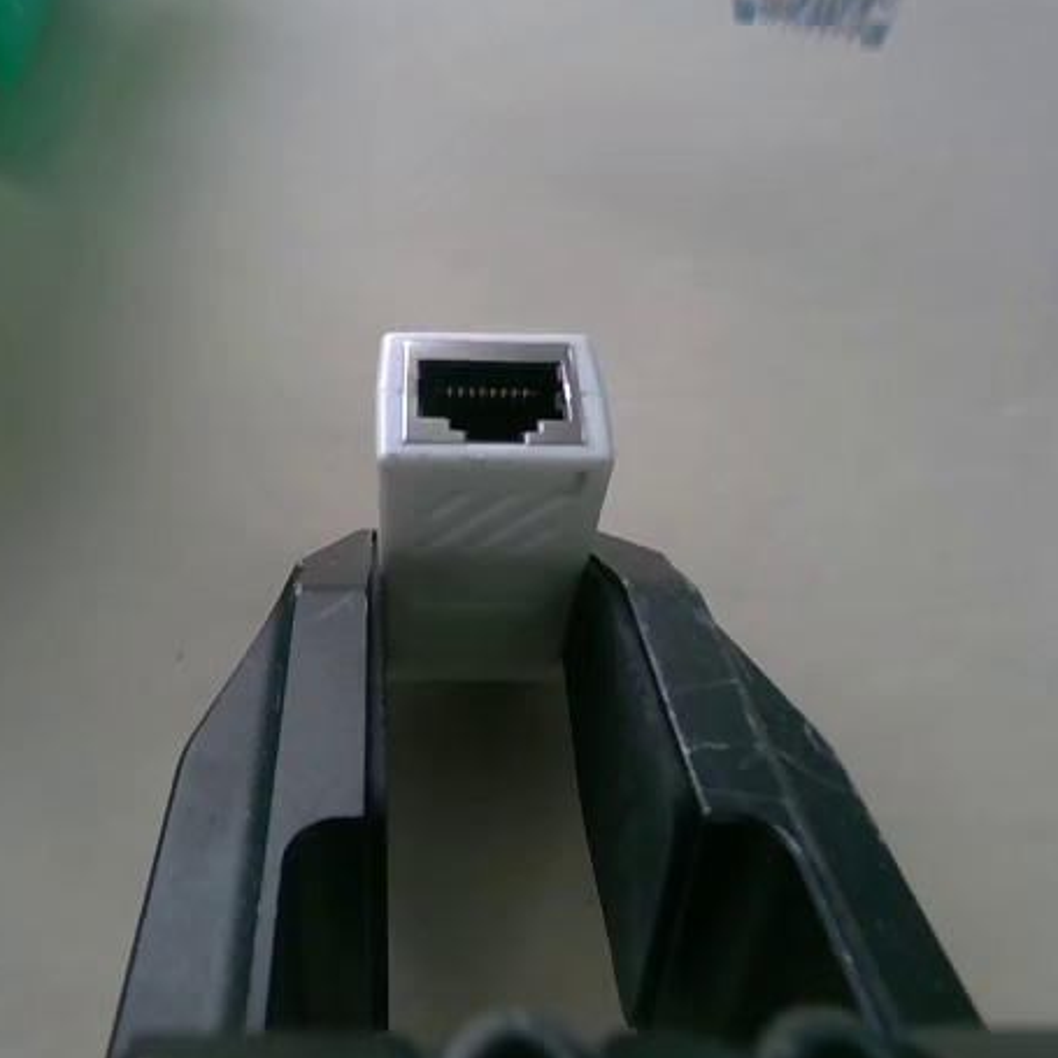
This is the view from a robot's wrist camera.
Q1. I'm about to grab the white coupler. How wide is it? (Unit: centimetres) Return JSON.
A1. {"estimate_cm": 1.9}

